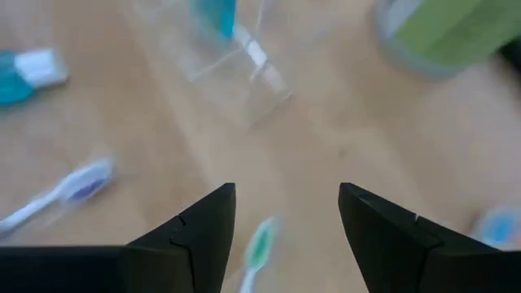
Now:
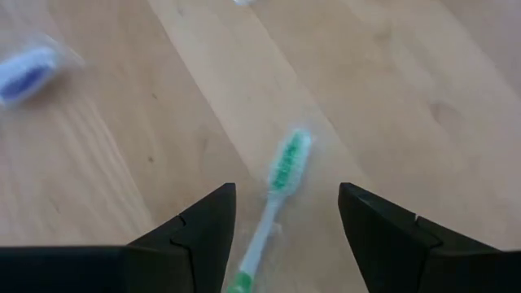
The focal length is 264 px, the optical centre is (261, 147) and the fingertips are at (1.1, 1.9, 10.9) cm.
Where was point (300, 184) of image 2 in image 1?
[270, 261]
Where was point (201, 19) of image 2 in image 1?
[217, 135]
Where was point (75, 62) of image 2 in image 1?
[122, 170]
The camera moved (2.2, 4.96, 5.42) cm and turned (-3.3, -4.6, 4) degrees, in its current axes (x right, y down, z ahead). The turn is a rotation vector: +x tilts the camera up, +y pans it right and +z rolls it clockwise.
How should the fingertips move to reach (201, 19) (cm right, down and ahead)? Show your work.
In image 1: (217, 135)
Lens distortion: small
Without the rotation = (217, 135) rotated by (3.3, 4.6, -4) degrees = (237, 122)
Shift in y = 122 - 19 = 103 px
Pixels from centre = 122 - 147 = -25 px
Depth = (focal length × move down - pixels from centre × move ahead) / shift = (264 × 4.96 - (-25) × 5.42) / 103 = (1309.44 - (-135.5)) / 103 = 1444.94 / 103 = 14.0 cm
Right of the camera = (x - centre x) × depth / focal length = (201 - 261) × 14.0 / 264 = -3.2 cm
Down from the camera = (y - centre y) × depth / focal length = (19 - 147) × 14.0 / 264 = -6.8 cm
From the fingertips = (right, down, depth) - fingertips = (-3.2, -6.8, 14.0) - (1.1, 1.9, 10.9) = (-4.3, -8.7, 3.1) cm
Is that point where the fingertips would close? no
